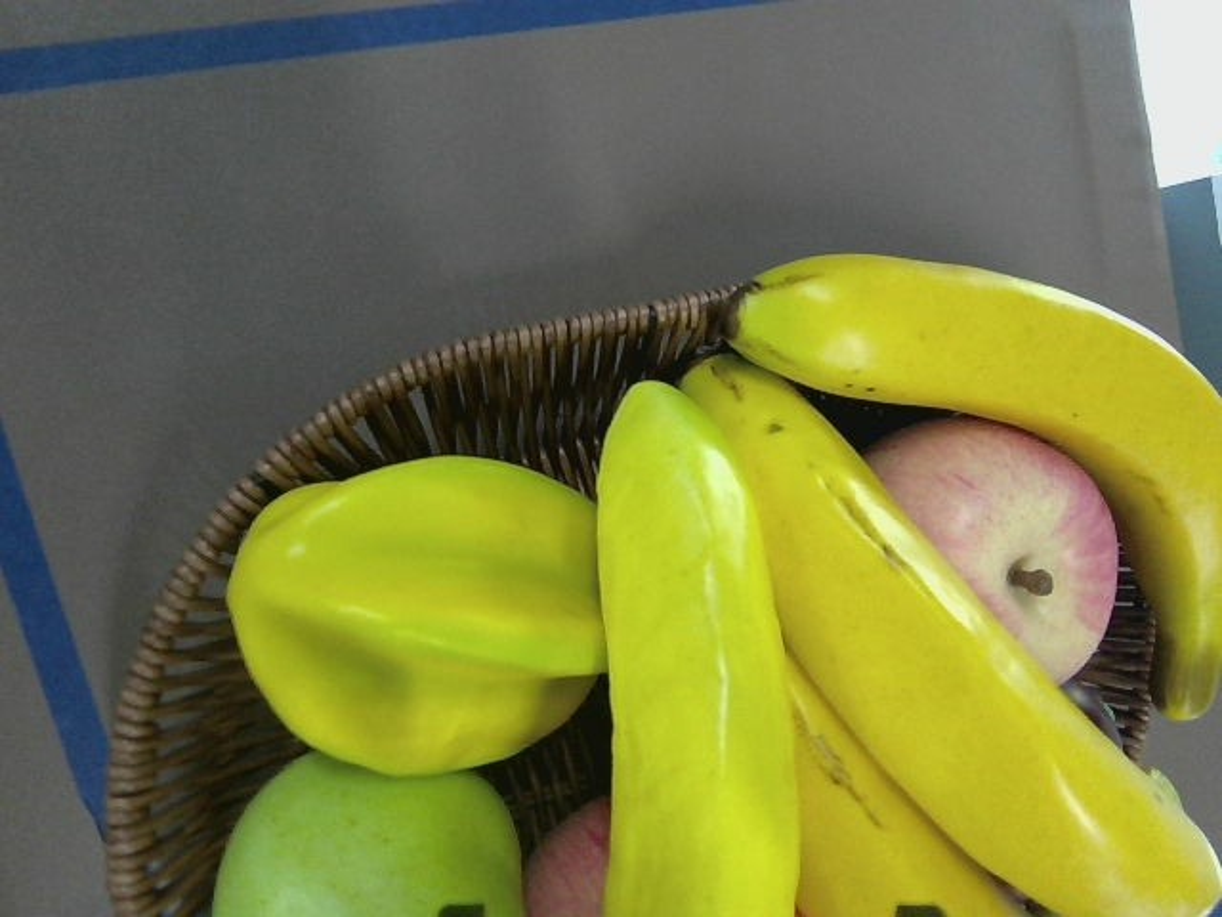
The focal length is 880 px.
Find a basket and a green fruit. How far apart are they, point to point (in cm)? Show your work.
Basket: pixel (527, 396), depth ~ 23.3 cm
Green fruit: pixel (340, 839), depth ~ 18.9 cm
Offset in the image plane ~ 10.4 cm
Depth offset = 23.3 - 18.9 = 4.4 cm
Distance = sqrt(offset in the image plane**2 + depth offset**2) = sqrt(10.4**2 + 4.4**2) = 11.3 cm
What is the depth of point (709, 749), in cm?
16.4
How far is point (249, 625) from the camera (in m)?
0.17
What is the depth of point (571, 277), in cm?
26.4
